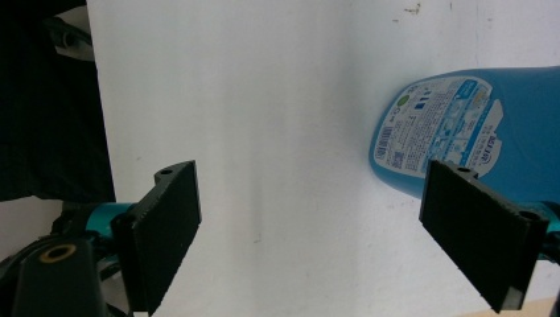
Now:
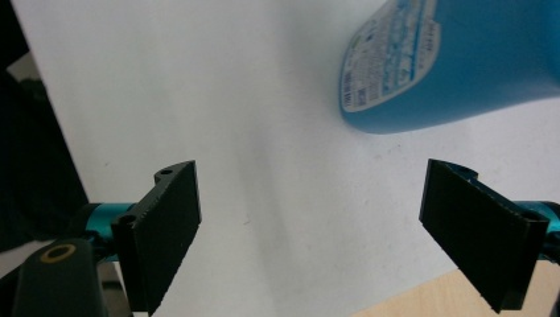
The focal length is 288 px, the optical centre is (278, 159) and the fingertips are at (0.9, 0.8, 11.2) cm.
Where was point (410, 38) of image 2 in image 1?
[465, 135]
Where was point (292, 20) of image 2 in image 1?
[346, 61]
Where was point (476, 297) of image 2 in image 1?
out of view
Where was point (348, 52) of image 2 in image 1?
[391, 105]
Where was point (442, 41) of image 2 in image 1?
[499, 158]
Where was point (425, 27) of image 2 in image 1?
[485, 135]
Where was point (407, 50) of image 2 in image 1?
[459, 145]
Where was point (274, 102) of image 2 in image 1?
[309, 135]
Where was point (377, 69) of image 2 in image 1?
[421, 143]
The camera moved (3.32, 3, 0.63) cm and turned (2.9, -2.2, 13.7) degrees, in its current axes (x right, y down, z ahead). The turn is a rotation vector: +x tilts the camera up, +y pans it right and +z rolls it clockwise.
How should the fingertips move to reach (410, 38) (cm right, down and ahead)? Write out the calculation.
In image 1: (465, 135)
Lens distortion: small
Without the rotation = (465, 135) rotated by (-2.9, 2.2, -13.7) degrees = (470, 103)
Disparity in y = 103 - 38 = 65 px
Pixels from centre = 103 - 159 = -56 px
Depth = (focal length * move down - pixels from centre * move ahead) / disparity = (288 * 3 - (-56) * 0.63) / 65 = (864 - (-35.28)) / 65 = 899.28 / 65 = 13.8 cm
Right of the camera = (x - centre x) * depth / focal length = (410 - 278) * 13.8 / 288 = 6.3 cm
Down from the camera = (y - centre y) * depth / focal length = (38 - 159) * 13.8 / 288 = -5.8 cm
From the fingertips = (right, down, depth) - fingertips = (6.3, -5.8, 13.8) - (0.9, 0.8, 11.2) = (5.4, -6.6, 2.6) cm
Between the fingers? no
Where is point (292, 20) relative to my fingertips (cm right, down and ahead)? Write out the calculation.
In image 1: (346, 61)
Lens distortion: small
Without the rotation = (346, 61) rotated by (-2.9, 2.2, -13.7) degrees = (333, 62)
Disparity in y = 62 - 20 = 42 px
Pixels from centre = 62 - 159 = -97 px
Depth = (focal length * move down - pixels from centre * move ahead) / disparity = (288 * 3 - (-97) * 0.63) / 42 = (864 - (-61.11)) / 42 = 925.11 / 42 = 22.0 cm
Right of the camera = (x - centre x) * depth / focal length = (292 - 278) * 22.0 / 288 = 1.1 cm
Down from the camera = (y - centre y) * depth / focal length = (20 - 159) * 22.0 / 288 = -10.6 cm
From the fingertips = (right, down, depth) - fingertips = (1.1, -10.6, 22.0) - (0.9, 0.8, 11.2) = (0.2, -11.4, 10.8) cm
Between the fingers? no
